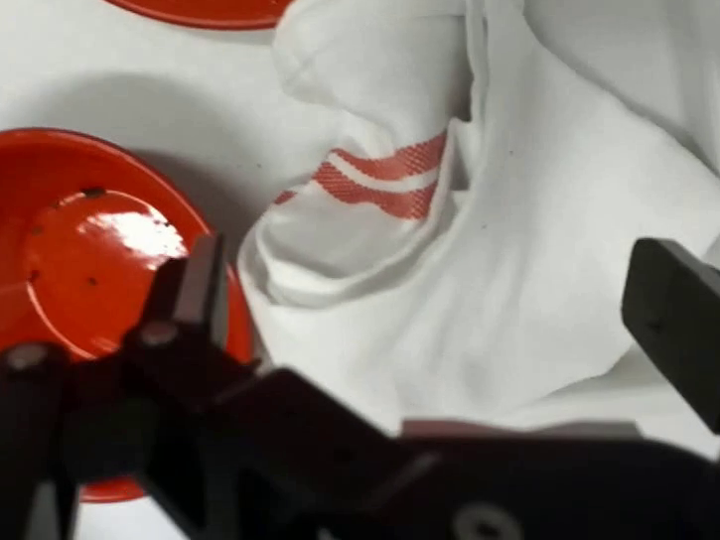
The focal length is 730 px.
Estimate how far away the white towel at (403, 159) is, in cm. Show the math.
Physical size ≈ 19.1 cm
Endpoints: (283, 17), (587, 376)
Size in the image = √((587 − 283)² + (376 − 17)²) = 470 px
Distance = focal length × physical size / size in the image = 730 × 19.1 / 470 = 29.7 cm
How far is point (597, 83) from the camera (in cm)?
28.7
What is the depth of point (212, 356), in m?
0.111
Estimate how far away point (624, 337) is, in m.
0.294
